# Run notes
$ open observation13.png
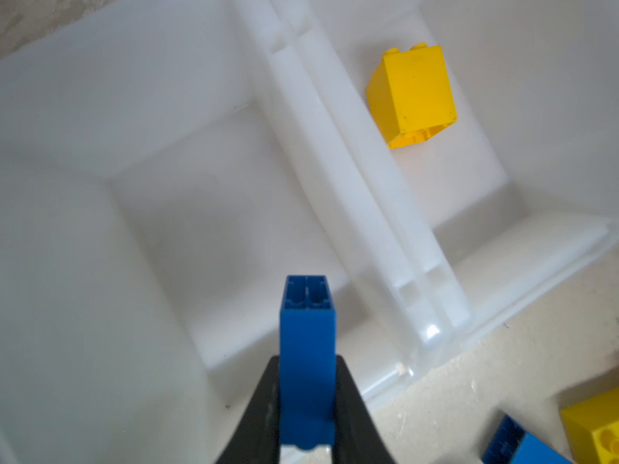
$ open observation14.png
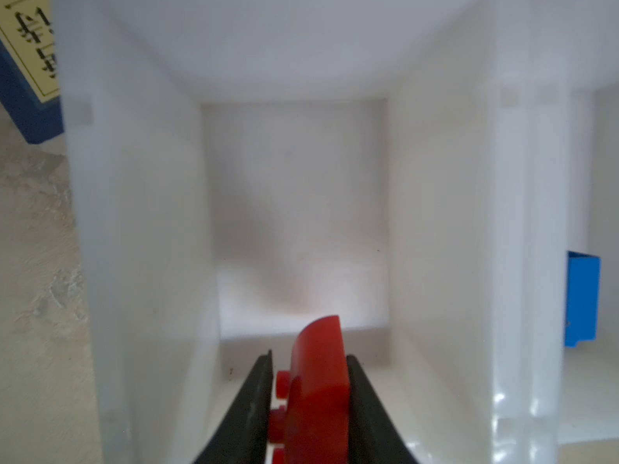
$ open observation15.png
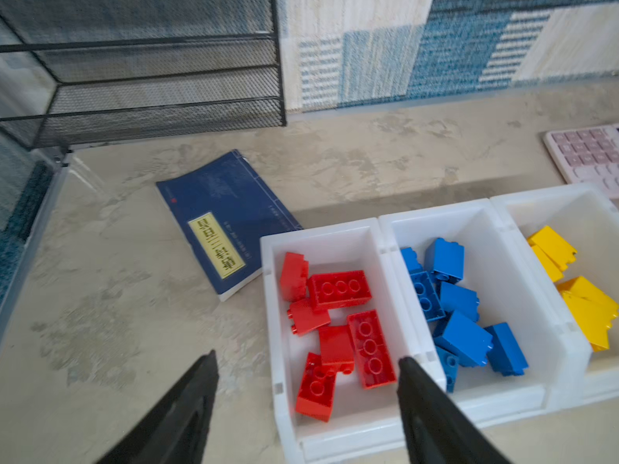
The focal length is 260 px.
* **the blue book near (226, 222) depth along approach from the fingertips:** 244 mm
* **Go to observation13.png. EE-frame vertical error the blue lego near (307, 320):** 34 mm up
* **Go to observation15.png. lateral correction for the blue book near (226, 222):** left
